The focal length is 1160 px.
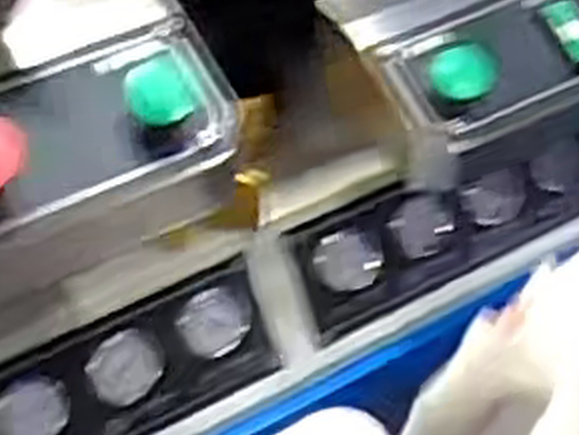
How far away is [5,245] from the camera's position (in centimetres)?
62.7

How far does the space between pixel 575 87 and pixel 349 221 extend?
231 mm

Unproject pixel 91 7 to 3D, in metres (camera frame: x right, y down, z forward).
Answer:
(-0.120, -0.127, 0.723)

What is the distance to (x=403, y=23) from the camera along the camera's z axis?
83.9 centimetres

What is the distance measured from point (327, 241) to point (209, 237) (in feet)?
0.37

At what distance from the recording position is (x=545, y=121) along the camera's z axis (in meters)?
0.85

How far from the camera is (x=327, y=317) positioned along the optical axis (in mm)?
986

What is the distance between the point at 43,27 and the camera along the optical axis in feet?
2.34

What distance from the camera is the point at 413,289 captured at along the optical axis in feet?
3.34

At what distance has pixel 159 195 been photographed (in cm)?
67.3

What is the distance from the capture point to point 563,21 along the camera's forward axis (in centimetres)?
86.0

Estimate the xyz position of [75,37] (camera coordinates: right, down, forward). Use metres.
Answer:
(-0.129, -0.108, 0.716)

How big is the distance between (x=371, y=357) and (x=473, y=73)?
0.961 feet

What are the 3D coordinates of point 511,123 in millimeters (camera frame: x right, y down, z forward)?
(160, -67, 831)

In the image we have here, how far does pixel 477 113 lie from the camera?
0.81 metres
